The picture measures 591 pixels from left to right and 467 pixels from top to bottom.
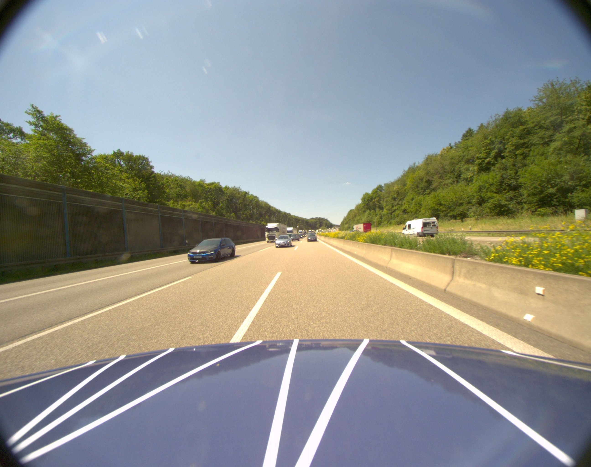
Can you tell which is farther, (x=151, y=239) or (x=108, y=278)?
(x=151, y=239)

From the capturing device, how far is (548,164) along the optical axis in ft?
79.8

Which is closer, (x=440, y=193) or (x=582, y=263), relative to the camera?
(x=582, y=263)

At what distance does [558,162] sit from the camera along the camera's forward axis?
90.3 ft

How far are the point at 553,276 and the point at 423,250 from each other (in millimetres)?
3808

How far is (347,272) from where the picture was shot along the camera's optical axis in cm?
844

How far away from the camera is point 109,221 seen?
15200mm

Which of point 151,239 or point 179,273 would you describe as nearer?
point 179,273

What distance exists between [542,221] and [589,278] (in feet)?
104

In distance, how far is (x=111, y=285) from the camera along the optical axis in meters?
7.86

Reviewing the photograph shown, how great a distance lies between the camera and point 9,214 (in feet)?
33.1

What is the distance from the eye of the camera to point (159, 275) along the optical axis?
9506 mm

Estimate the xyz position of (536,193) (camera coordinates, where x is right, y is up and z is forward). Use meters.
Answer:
(30.78, 5.44, 26.62)

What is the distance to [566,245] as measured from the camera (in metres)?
3.52

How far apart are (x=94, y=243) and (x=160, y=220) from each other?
22.8 feet

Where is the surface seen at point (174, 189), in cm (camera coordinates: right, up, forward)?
(-3875, 1477, 6601)

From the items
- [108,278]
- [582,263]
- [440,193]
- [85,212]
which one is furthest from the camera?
[440,193]

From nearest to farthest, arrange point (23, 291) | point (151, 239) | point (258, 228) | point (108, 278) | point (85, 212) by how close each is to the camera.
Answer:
point (23, 291)
point (108, 278)
point (85, 212)
point (151, 239)
point (258, 228)

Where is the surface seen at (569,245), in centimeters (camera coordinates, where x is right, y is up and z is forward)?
(445, -17, 339)

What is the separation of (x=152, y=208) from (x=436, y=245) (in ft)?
74.2

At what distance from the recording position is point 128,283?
319 inches

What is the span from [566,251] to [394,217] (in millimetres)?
80239

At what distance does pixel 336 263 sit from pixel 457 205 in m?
44.9
